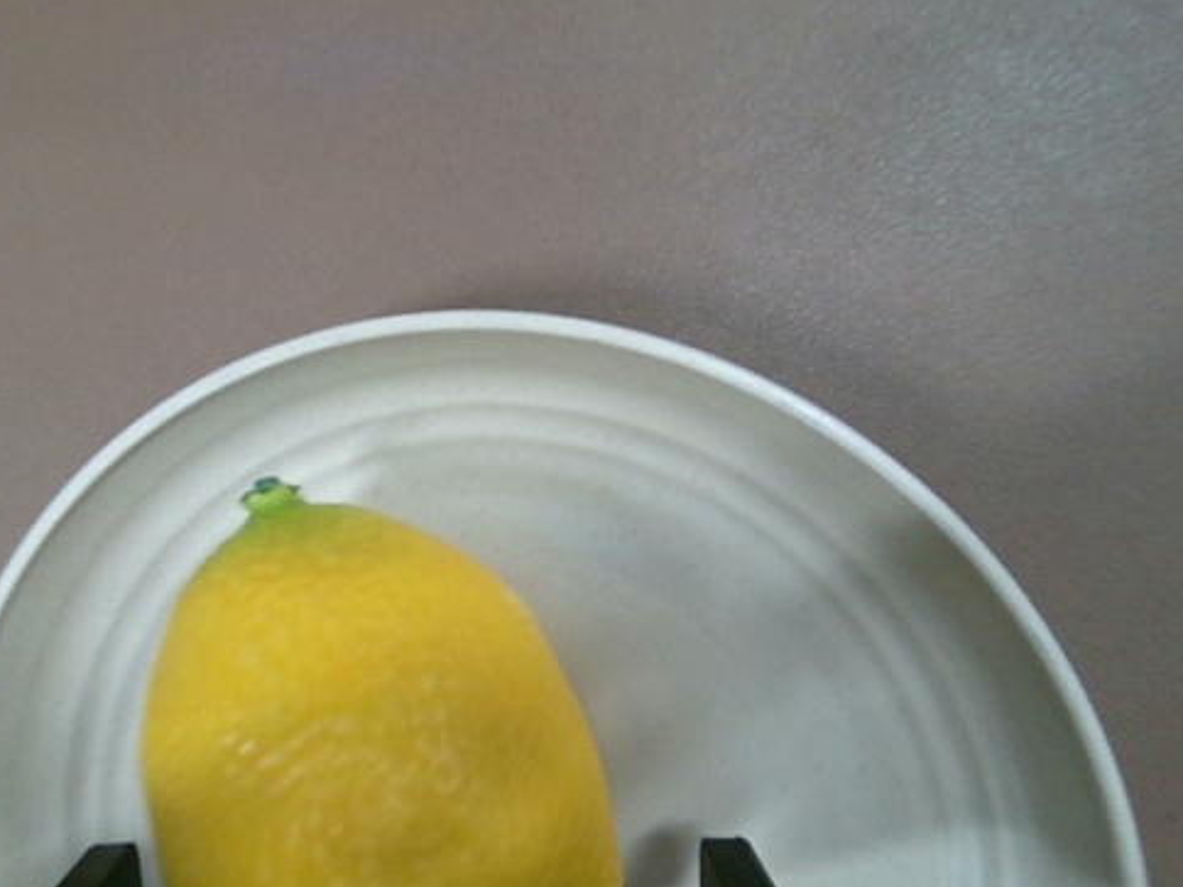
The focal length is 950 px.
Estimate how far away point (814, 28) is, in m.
0.154
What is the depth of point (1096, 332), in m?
0.148
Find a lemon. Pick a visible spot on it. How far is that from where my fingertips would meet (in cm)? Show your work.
Where the fingertips would meet: pixel (423, 854), depth: about 16.4 cm
Lemon: pixel (385, 790), depth: about 11.5 cm
Ahead = object depth - fingertip depth = 11.5 - 16.4 = -4.9 cm
Right of the fingertips: about -0.1 cm
Down from the fingertips: about -2.5 cm
Distance = sqrt(ahead^2 + right^2 + down^2) = sqrt((-4.9)^2 + (-0.1)^2 + (-2.5)^2) = 5.5 cm
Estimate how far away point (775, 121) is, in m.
0.156
